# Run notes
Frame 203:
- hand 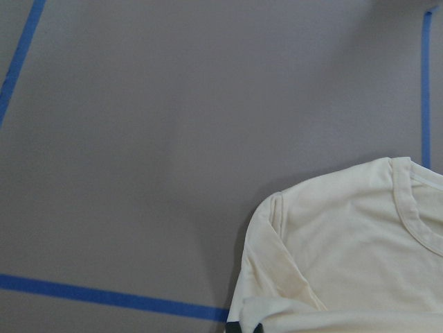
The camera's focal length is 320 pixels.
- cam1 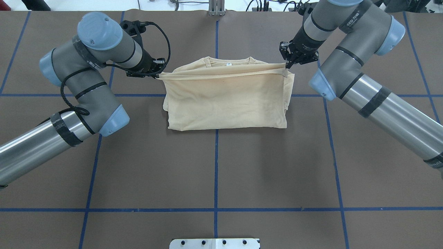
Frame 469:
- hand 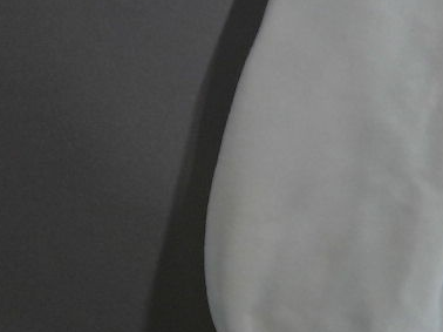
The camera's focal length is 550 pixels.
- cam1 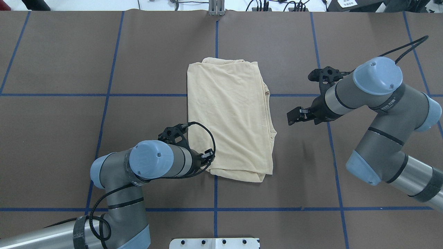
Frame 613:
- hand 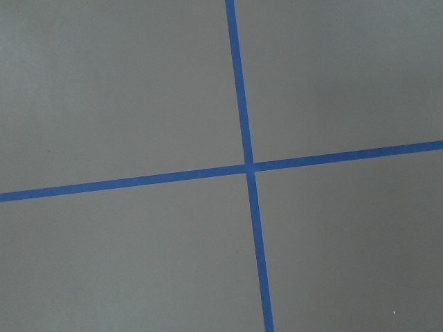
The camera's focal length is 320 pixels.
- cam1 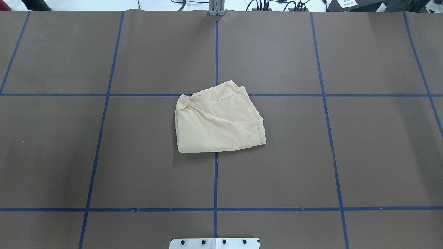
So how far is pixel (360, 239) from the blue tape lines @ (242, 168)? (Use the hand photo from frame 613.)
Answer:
15.2 cm.
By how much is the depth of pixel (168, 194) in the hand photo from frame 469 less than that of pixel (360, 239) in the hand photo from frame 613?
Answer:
20.6 cm.
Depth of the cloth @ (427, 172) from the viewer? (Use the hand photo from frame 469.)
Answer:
15.8 cm.
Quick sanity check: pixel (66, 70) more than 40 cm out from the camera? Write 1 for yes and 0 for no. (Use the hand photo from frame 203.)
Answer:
0
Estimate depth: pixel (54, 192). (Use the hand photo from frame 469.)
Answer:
14.3 cm.
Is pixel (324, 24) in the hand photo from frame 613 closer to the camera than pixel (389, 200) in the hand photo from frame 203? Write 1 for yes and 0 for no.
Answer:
0
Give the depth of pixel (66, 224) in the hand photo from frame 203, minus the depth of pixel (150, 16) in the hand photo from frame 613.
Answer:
-10.8 cm.
